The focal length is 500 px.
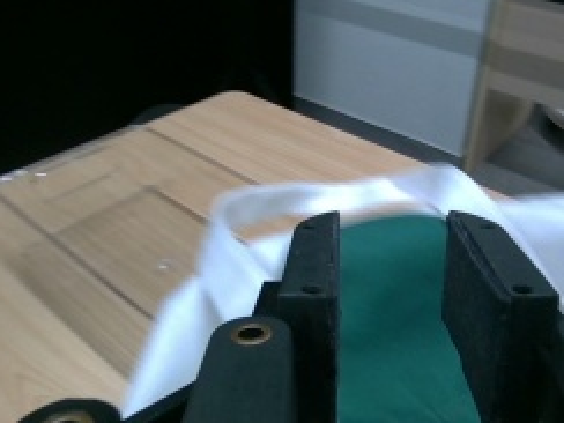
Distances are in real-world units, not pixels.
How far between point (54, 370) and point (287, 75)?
144.3 centimetres

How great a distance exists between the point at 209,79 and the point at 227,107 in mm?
1284

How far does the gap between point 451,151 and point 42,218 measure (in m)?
1.384

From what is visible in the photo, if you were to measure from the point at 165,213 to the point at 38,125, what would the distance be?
4.064 ft

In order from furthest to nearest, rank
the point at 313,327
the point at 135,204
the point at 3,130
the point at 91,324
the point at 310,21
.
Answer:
the point at 310,21, the point at 3,130, the point at 135,204, the point at 91,324, the point at 313,327

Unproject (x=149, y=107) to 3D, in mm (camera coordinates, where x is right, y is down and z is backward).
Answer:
(-468, -374, -1895)

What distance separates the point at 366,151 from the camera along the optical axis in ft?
2.140

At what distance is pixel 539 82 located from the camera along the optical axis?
1377 mm

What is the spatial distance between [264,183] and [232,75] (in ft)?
3.963

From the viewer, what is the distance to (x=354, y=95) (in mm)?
1825

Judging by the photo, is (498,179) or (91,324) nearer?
(91,324)

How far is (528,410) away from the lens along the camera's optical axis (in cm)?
7.2

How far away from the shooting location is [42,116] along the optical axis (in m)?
1.610

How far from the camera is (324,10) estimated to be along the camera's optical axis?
5.726 ft

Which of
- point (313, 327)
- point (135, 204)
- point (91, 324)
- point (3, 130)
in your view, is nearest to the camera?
point (313, 327)

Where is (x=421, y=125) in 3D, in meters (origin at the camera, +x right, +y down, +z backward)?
(0.483, -0.295, -1.685)

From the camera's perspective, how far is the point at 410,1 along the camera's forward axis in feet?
4.949

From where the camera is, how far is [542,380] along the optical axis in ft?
0.228

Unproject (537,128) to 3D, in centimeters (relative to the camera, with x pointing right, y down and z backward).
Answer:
(104.1, -34.1, -193.0)

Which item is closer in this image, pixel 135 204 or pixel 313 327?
pixel 313 327

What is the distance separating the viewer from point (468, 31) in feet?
4.675

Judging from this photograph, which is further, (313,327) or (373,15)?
(373,15)

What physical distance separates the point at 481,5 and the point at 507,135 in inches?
24.97
